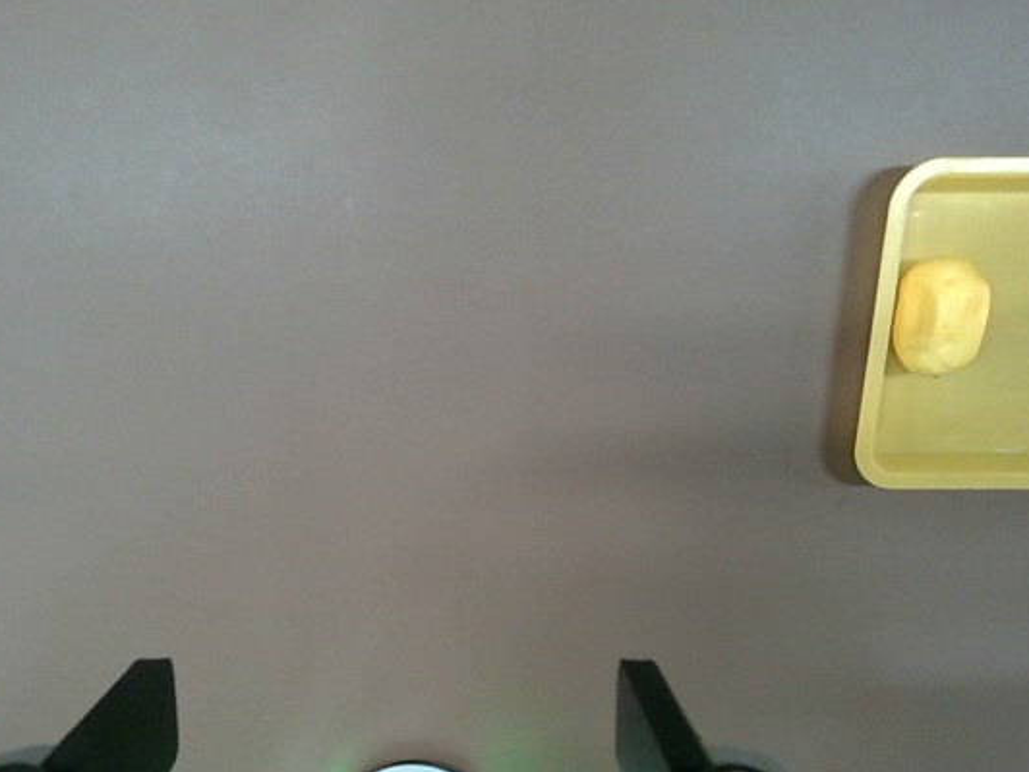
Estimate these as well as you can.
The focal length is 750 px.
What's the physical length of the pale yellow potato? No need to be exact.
about 91 millimeters
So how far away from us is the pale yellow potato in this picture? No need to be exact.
about 566 millimeters
